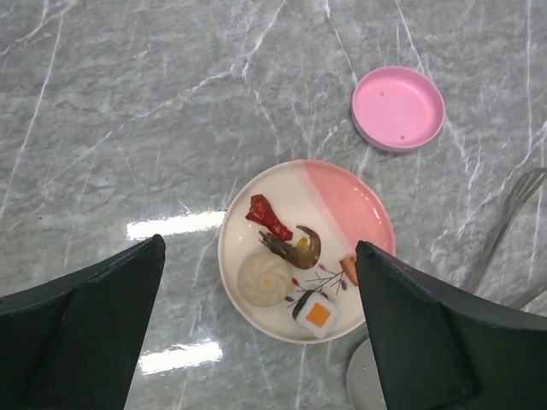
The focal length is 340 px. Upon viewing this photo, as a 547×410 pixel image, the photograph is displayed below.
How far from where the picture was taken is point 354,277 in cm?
38.7

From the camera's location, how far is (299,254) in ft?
1.256

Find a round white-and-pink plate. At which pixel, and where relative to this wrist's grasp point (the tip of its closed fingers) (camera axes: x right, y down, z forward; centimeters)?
(342,188), offset (9.0, -4.0, 25.4)

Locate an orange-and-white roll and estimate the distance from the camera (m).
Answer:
(315, 313), 0.363 m

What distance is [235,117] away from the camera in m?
0.403

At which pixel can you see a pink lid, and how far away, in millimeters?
(398, 108), 428 millimeters

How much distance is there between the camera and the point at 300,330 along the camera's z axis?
14.96 inches

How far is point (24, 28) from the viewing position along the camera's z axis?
37.9 centimetres

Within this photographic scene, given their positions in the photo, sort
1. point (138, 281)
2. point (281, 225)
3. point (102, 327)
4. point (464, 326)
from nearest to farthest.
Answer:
point (464, 326) < point (102, 327) < point (138, 281) < point (281, 225)

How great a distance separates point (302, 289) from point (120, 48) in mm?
354

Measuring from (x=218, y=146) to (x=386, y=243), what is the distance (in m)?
0.232

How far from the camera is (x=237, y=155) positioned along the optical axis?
39.9 centimetres

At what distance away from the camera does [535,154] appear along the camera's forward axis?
46.0 cm

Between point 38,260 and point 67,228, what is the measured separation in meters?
0.044

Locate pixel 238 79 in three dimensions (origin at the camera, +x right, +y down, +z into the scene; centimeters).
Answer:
(-4.2, -15.7, 40.9)

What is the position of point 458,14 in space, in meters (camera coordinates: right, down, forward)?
(0.261, -0.271, 0.465)

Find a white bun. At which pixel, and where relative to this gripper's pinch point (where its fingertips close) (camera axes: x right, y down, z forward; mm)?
(267, 278), offset (0, 56, 196)

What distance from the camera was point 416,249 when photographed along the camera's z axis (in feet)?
1.378

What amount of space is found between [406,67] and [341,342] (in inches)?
13.64

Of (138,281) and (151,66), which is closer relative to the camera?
(138,281)
